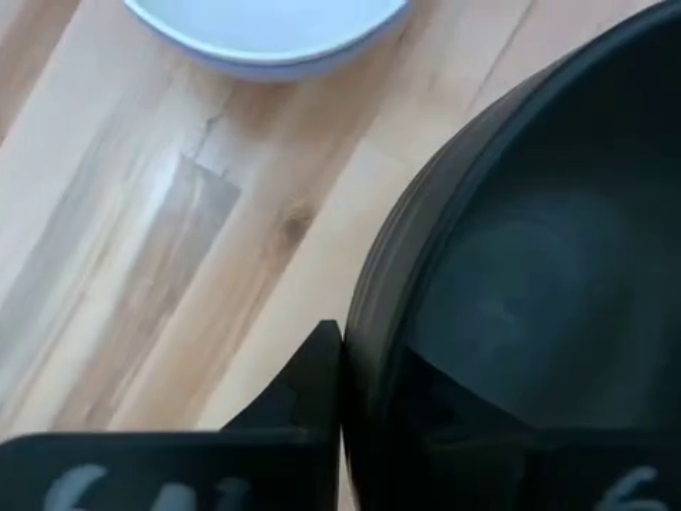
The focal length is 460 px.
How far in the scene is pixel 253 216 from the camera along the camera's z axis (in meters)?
0.260

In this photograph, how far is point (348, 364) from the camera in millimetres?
88

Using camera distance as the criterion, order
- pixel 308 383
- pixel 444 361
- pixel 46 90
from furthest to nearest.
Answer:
pixel 46 90 → pixel 444 361 → pixel 308 383

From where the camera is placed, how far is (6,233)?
0.245 metres

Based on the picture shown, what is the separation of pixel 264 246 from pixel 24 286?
0.140 meters

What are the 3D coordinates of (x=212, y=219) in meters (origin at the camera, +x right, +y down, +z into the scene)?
(-0.074, -0.021, 0.258)

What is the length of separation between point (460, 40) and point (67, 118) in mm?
227

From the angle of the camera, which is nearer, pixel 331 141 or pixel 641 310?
pixel 641 310

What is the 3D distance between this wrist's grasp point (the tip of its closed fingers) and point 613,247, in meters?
0.096

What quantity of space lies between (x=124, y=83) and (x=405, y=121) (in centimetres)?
16.0

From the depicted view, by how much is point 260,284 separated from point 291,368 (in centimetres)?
18.9

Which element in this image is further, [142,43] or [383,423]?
[142,43]

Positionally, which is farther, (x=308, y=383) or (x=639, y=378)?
(x=639, y=378)

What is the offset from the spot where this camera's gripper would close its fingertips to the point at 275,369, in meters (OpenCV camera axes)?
(-0.039, 0.047, 0.157)

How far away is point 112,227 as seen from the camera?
252mm

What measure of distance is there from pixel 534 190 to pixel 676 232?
4.9 centimetres

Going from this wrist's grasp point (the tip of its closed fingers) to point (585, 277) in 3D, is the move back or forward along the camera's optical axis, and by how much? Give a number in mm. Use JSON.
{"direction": "forward", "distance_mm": 41}

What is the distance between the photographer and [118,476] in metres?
0.034

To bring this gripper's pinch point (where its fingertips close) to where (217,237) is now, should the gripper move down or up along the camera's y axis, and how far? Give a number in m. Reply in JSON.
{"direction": "up", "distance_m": 0.030}

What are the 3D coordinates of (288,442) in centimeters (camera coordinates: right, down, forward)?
(-0.4, 1.4, 3.4)

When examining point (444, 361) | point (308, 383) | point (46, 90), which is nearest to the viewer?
point (308, 383)

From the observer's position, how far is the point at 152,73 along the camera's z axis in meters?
0.250

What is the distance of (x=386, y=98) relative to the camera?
26.5cm

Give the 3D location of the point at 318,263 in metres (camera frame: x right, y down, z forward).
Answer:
(-0.013, 0.005, 0.266)

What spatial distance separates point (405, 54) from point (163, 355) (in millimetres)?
221

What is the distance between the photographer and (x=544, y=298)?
0.150 meters

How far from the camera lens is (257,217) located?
0.261m
